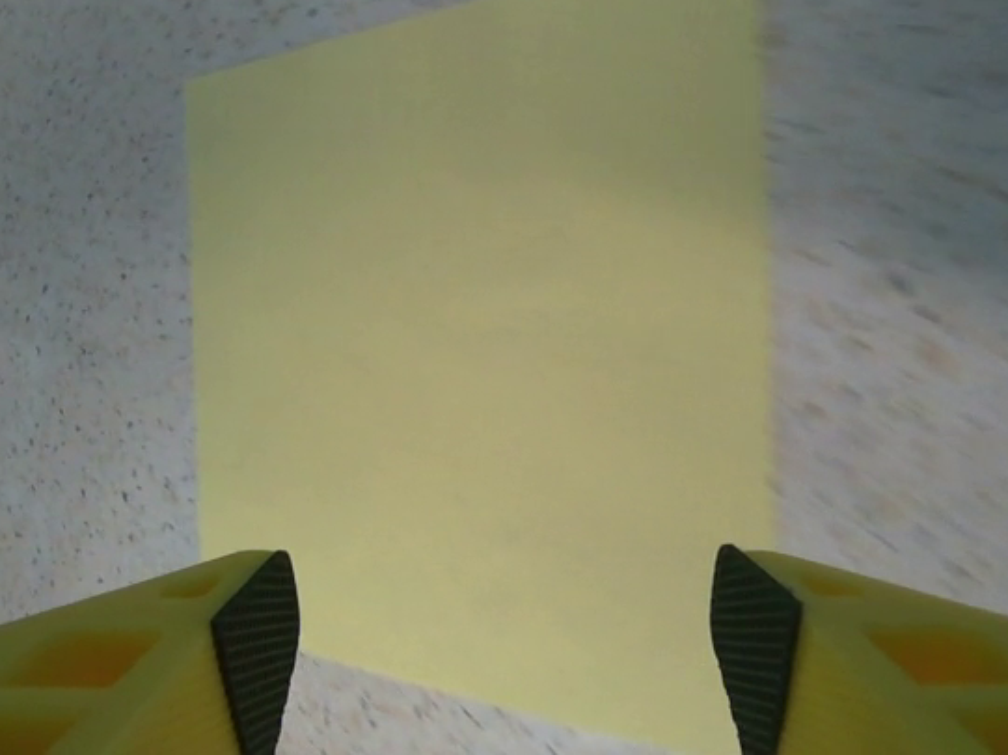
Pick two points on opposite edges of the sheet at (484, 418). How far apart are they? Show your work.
True span ≈ 19.5 cm
Edges: (470, 2), (494, 703)
Span in pixels = √((494 - 470)² + (703 - 2)²) = 701 px
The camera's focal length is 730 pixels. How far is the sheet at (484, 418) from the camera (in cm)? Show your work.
Distance from the camera = focal length · true span / span in pixels = 730 · 19.5 / 701 = 20.3 cm
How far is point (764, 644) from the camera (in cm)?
7.6
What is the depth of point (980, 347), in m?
0.145
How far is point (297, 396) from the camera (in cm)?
23.7
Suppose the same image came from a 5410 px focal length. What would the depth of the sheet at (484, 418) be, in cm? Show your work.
Distance from the camera = focal length · true span / span in pixels = 5410 · 19.5 / 701 = 150.5 cm
